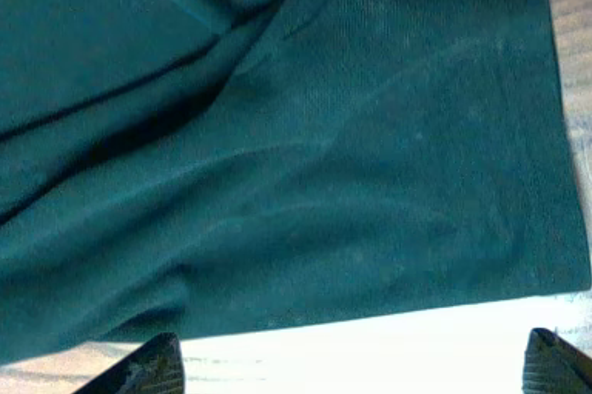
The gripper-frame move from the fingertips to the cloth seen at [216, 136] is 5.8 centimetres left, 0.2 centimetres up and 13.4 centimetres forward.
